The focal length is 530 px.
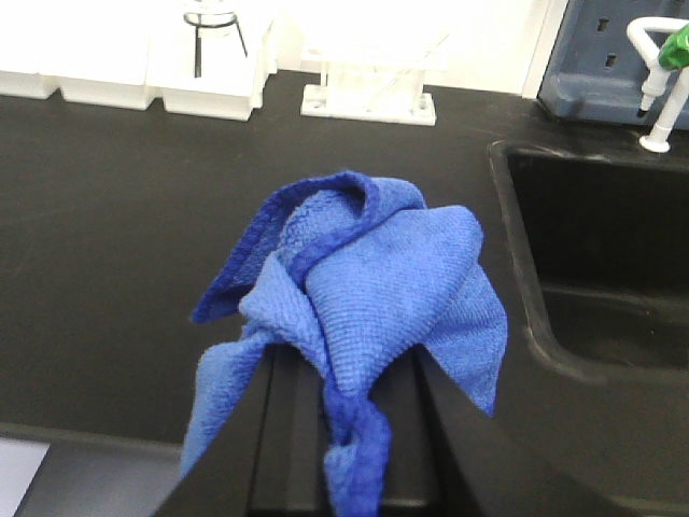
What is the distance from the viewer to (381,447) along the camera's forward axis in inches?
3.38

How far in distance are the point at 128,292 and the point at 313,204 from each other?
1.552ft

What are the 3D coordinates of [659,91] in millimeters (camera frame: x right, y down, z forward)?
(380, -182, 648)

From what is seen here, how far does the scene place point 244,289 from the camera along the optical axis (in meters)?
0.165

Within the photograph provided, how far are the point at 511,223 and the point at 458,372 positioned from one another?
585mm

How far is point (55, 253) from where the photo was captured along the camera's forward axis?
1.908 feet

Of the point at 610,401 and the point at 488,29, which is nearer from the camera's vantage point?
the point at 610,401

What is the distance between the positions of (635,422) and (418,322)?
0.461m

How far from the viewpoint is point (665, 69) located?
62.8 centimetres

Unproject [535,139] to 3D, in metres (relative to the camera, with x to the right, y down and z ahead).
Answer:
(0.307, -0.164, 0.861)

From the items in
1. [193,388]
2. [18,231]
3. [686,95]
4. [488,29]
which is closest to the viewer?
[193,388]

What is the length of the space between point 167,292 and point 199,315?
0.399 meters

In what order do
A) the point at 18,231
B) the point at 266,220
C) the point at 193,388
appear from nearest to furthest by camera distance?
1. the point at 266,220
2. the point at 193,388
3. the point at 18,231

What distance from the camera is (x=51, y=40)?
792 mm

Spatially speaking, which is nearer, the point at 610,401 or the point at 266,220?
the point at 266,220

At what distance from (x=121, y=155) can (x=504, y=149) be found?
0.563 meters

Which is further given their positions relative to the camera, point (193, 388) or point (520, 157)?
point (520, 157)

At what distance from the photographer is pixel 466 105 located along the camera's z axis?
36.83 inches

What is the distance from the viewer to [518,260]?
62.8cm

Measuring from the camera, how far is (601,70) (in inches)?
36.23

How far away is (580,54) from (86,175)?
2.610 feet

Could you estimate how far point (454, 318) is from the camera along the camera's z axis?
130mm

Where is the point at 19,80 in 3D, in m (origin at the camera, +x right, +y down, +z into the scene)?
(-0.493, -0.245, 0.815)
